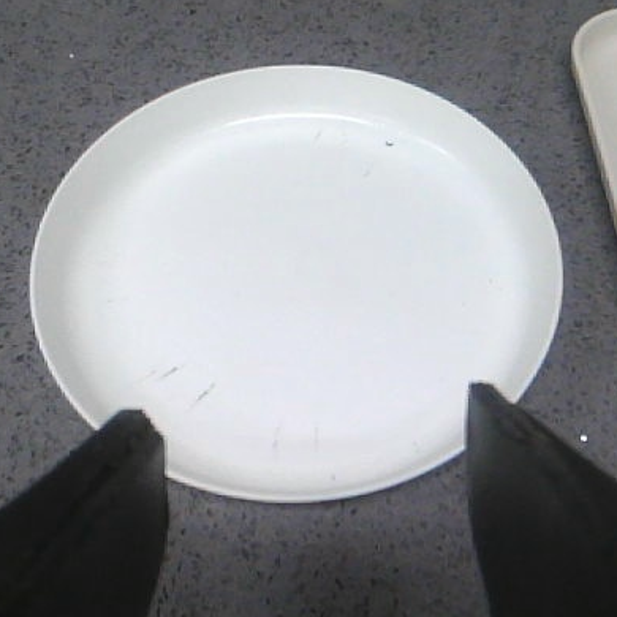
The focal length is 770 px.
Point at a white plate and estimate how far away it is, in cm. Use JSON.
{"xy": [283, 264], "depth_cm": 29.3}
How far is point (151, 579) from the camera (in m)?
0.112
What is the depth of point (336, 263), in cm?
29.3
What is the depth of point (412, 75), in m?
0.354
